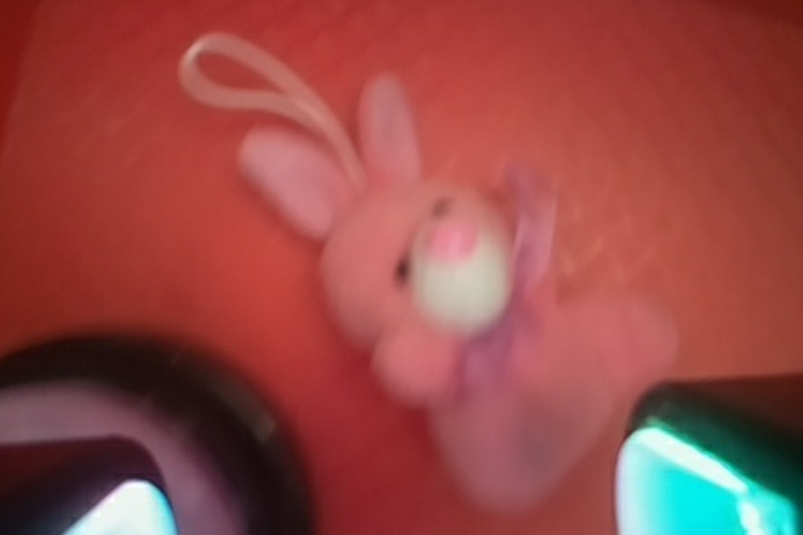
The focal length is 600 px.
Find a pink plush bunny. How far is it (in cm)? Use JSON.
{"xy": [437, 268], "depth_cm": 9.6}
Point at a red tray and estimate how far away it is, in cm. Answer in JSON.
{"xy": [760, 100], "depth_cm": 14.2}
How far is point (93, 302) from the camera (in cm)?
13.0
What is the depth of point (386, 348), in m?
0.098
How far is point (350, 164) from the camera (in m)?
0.128
